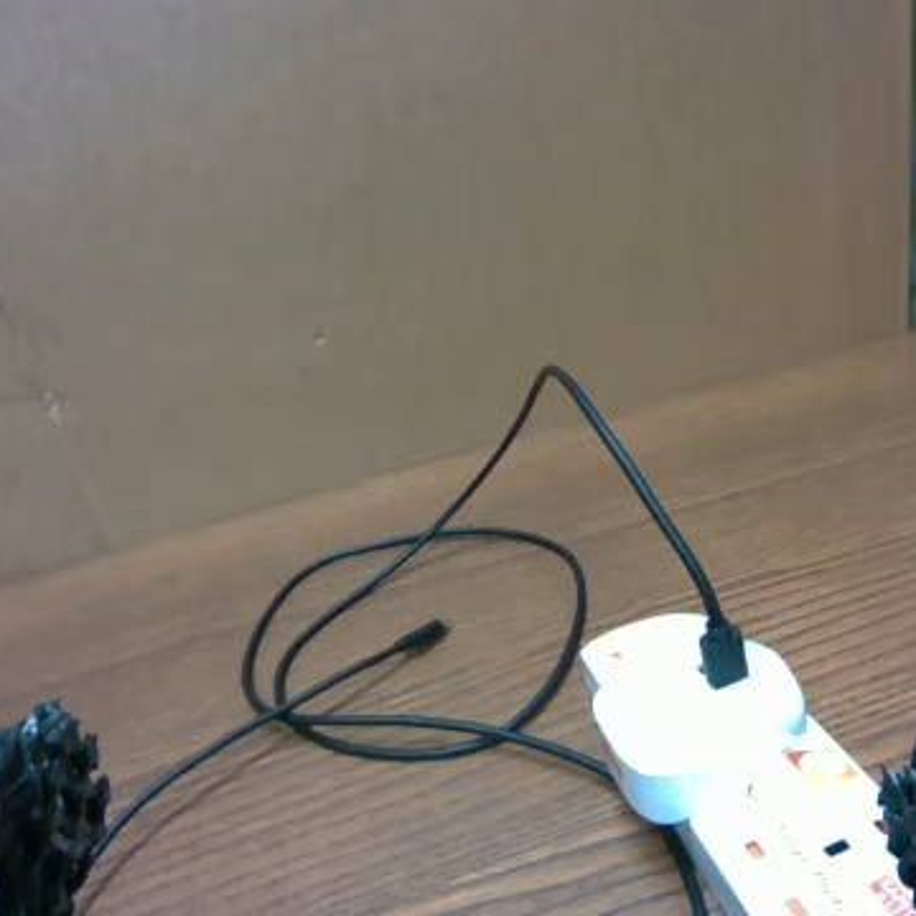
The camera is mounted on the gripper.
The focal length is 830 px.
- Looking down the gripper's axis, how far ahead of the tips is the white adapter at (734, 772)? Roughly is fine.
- Around 131 mm
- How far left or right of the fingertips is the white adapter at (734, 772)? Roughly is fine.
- Right by 73 mm
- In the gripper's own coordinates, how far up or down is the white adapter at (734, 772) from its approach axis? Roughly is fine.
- Down by 135 mm
